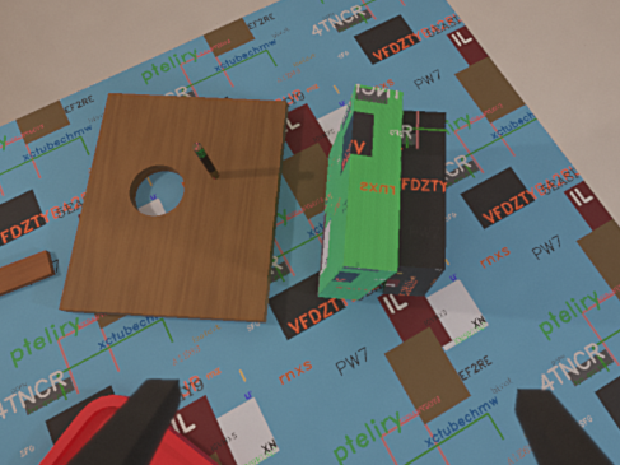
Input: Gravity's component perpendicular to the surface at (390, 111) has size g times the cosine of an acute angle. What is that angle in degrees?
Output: 11
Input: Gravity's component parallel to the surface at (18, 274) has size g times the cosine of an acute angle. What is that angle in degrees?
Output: 90
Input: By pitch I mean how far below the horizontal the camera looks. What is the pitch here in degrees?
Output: 72
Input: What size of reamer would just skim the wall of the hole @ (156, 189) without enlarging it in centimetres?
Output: 4.7
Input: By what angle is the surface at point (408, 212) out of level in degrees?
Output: 0
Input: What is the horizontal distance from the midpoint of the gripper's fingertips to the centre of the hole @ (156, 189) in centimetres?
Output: 23.5
